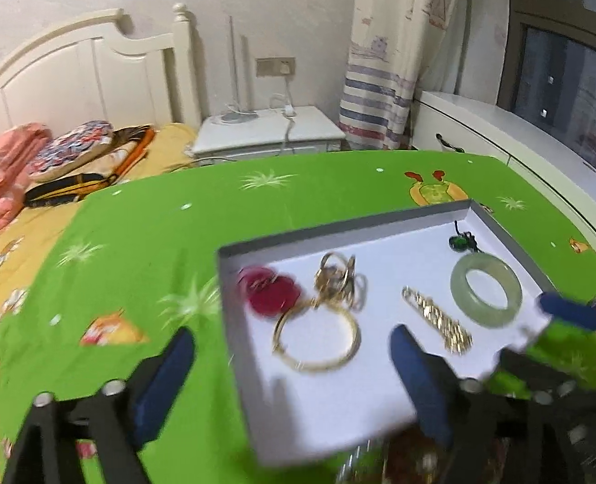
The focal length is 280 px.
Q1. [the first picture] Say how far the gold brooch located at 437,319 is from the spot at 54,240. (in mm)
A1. About 853 millimetres.

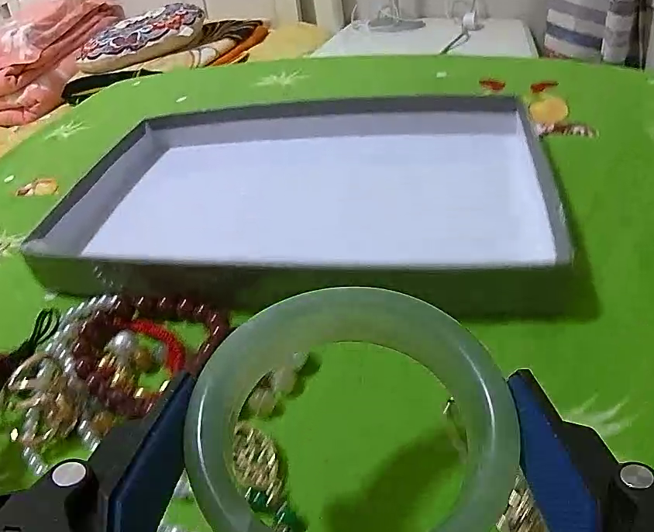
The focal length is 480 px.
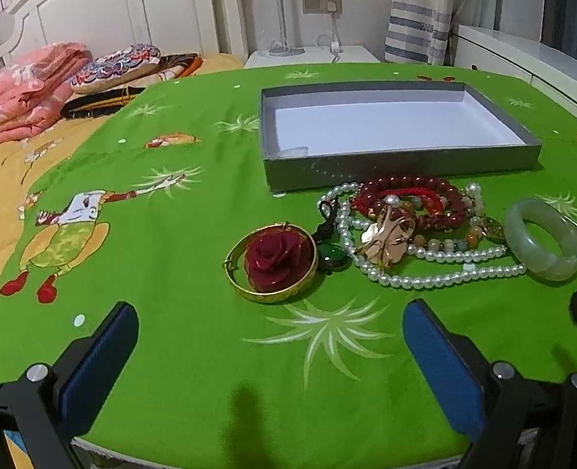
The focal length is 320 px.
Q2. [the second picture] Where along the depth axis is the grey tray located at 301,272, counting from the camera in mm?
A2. Close to 201 millimetres.

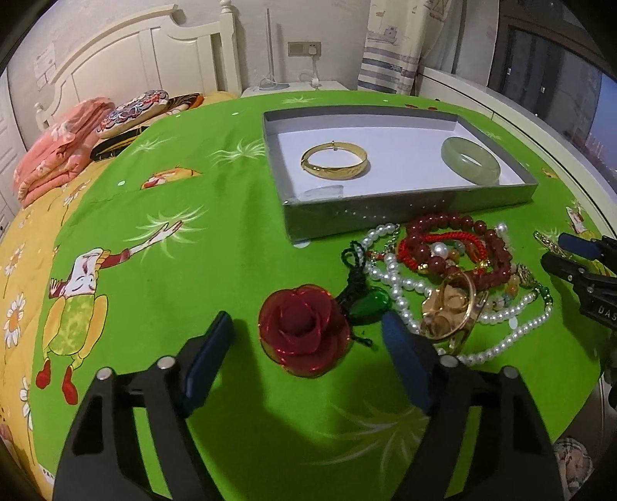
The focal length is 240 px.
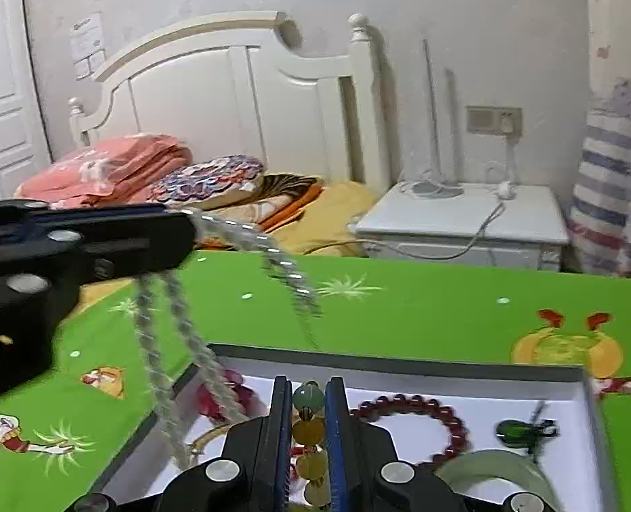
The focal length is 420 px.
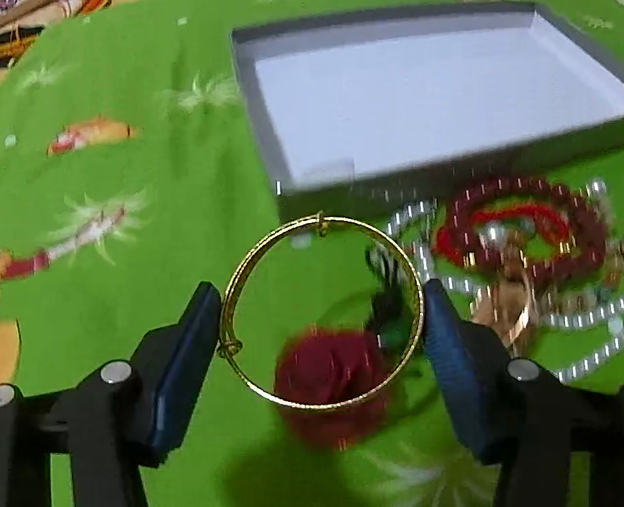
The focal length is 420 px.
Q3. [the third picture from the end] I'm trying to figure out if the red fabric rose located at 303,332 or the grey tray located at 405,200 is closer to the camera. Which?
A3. The red fabric rose sits closer.

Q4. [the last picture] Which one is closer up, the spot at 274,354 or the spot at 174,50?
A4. The spot at 274,354 is closer to the camera.

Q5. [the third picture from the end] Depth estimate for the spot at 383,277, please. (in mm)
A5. About 134 millimetres from the camera.

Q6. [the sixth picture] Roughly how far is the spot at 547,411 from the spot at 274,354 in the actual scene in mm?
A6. Roughly 119 millimetres in a straight line.

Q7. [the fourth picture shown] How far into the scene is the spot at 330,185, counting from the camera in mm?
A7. Roughly 187 millimetres from the viewpoint.

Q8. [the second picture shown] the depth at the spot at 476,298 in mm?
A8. I'd estimate 194 millimetres.

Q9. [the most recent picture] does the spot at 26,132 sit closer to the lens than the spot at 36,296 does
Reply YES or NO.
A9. NO.

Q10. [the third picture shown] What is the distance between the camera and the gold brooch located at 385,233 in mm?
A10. Close to 209 millimetres.

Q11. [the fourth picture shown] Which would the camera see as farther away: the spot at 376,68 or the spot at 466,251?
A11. The spot at 376,68 sits farther back.

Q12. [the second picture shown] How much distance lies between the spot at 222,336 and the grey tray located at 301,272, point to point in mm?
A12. Approximately 44 millimetres.

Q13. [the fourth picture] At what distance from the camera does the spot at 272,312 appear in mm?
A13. Estimated at 107 millimetres.

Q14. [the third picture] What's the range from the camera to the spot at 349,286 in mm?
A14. Maybe 198 millimetres.

